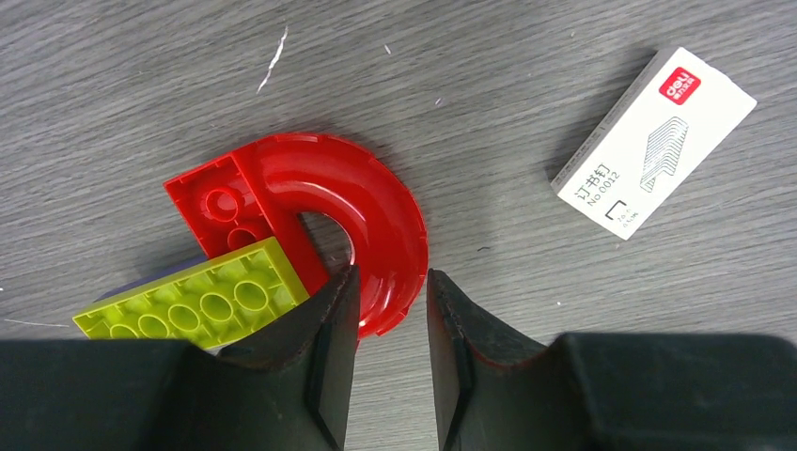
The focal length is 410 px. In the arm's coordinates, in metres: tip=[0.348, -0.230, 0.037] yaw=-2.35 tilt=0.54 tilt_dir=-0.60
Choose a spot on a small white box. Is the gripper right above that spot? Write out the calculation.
Small white box: at (681, 107)
Where the gripper would land: (392, 274)
Gap right in the picture: about 0.087 m
Gap up in the picture: about 0.060 m
Picture right, in the arm's axes = (cos(yaw), sin(yaw)) = (cos(-2.35), sin(-2.35)) = (-0.703, -0.711)
Picture up, in the arm's axes = (-sin(yaw), cos(yaw)) = (0.711, -0.703)
Move = gap right * picture right + gap up * picture up = 0.087 * (-0.703, -0.711) + 0.060 * (0.711, -0.703) = (-0.019, -0.104) m
Goal = tip + move = (0.348, -0.230) + (-0.019, -0.104) = (0.329, -0.334) m
Length of the move = sqrt((-0.019)^2 + (-0.104)^2) = 0.106 m
Lined up (within 0.02 m)? 0.106 >= 0.02, so no
